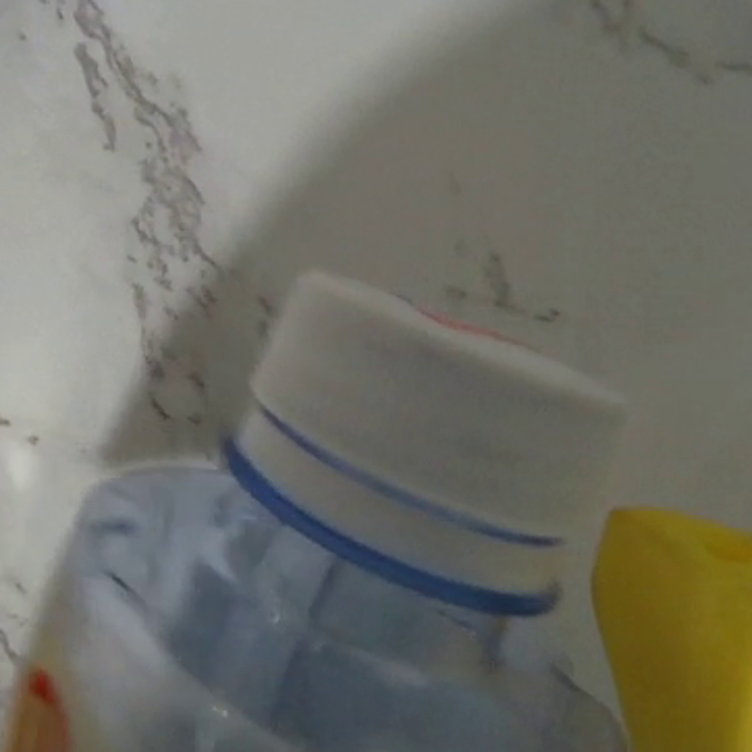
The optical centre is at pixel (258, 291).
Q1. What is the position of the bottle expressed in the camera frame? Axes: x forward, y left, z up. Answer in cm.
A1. 8.1, -0.4, -3.2

